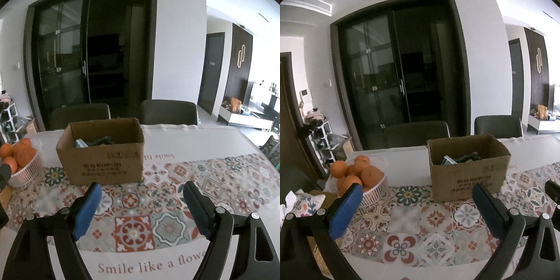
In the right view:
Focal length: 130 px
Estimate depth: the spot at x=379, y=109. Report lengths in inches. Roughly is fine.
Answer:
Maybe 63 inches.
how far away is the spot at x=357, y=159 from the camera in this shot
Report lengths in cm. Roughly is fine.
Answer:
Approximately 51 centimeters.
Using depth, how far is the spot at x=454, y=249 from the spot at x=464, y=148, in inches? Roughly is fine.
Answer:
approx 13 inches
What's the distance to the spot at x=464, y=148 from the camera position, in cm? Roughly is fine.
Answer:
That's 45 centimeters.
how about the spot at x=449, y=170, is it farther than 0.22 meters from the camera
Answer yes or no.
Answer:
Yes
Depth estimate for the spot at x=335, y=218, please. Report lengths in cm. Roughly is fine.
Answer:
Depth: 6 centimeters.
